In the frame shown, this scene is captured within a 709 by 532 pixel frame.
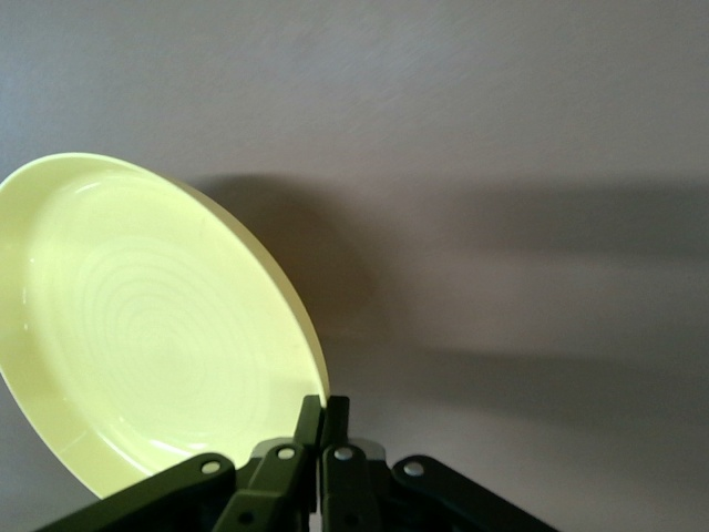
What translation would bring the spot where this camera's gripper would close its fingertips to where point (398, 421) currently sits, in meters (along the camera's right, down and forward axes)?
(0.033, 0.024, 0.070)

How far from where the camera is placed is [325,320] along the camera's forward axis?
0.23 metres

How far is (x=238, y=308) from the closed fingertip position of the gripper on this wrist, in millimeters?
57

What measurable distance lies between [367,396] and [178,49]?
0.659 ft

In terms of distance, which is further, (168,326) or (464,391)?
(464,391)

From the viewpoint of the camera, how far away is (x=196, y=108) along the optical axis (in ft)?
0.70

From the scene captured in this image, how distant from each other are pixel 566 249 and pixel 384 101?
10.1cm

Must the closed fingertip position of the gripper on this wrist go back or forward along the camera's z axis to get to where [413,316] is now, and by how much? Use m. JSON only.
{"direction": "forward", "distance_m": 0.049}

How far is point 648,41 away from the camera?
0.15m

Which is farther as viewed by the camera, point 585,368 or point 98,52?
point 98,52

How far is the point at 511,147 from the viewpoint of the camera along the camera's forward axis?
0.18 metres

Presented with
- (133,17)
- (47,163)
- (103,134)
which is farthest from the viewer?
(103,134)

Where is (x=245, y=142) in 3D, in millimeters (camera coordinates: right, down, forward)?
(-55, -62, 211)

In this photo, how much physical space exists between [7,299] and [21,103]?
121mm

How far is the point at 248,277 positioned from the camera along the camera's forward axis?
0.16 m

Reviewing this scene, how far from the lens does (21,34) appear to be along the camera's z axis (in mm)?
230

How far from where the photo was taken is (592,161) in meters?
0.17

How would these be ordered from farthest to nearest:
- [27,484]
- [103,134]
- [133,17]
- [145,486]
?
1. [27,484]
2. [103,134]
3. [133,17]
4. [145,486]

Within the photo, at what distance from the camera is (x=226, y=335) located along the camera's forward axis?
178 millimetres

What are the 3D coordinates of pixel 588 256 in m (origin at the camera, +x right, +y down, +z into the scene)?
(0.098, -0.005, 0.181)

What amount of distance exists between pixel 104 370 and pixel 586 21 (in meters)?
0.26

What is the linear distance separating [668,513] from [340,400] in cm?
17.8

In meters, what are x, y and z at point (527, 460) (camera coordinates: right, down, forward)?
(0.087, 0.099, 0.218)

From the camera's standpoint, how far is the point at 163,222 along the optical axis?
6.56 inches

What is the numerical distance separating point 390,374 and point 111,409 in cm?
14.4

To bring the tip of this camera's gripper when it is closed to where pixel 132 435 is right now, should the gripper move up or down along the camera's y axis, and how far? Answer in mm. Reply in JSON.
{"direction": "down", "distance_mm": 25}
